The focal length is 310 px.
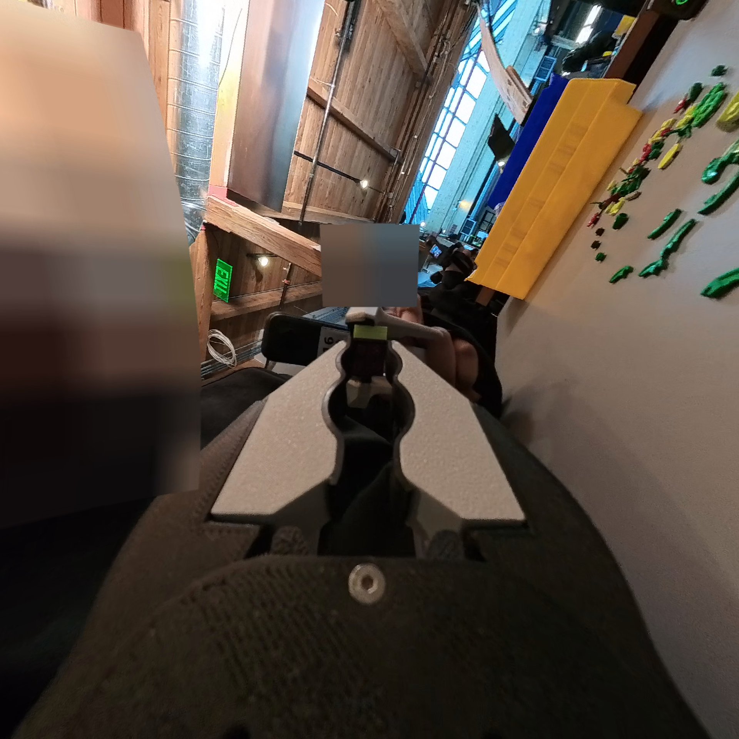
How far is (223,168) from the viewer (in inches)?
94.80

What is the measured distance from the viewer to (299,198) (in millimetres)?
4094

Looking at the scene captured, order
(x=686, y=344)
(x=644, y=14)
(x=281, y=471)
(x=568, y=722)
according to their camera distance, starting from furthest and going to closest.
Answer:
(x=644, y=14)
(x=686, y=344)
(x=281, y=471)
(x=568, y=722)

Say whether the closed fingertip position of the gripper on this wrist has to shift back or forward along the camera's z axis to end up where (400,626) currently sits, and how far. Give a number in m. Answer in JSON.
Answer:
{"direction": "back", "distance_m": 0.107}

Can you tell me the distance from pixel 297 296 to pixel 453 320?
4092mm

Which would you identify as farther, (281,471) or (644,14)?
(644,14)

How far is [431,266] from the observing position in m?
4.11

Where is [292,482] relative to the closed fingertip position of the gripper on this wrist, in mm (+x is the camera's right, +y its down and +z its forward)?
(-17, 40, -82)

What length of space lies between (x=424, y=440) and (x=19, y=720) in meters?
0.21

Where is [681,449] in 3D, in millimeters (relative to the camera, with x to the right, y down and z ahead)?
(93, 24, 93)

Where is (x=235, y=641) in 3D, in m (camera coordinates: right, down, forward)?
(-0.019, 0.038, 0.044)

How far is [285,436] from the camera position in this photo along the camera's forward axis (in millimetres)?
82

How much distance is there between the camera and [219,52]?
1.79m

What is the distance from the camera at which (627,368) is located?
0.14m

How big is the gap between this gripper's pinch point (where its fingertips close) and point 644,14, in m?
0.88

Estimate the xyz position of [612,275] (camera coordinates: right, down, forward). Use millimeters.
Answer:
(170, -66, 217)

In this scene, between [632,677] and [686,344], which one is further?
[686,344]

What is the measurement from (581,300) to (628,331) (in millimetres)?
108

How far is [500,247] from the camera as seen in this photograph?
0.50 meters

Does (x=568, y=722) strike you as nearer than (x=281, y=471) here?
Yes

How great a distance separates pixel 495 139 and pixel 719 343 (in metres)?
2.76

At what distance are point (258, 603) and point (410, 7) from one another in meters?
6.44

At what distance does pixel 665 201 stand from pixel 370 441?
0.30 metres

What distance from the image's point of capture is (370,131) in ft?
14.60

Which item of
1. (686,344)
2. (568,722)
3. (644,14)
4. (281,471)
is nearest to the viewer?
(568,722)

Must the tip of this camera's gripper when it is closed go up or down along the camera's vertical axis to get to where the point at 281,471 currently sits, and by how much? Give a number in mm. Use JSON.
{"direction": "down", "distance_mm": 38}

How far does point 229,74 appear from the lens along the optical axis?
2095mm
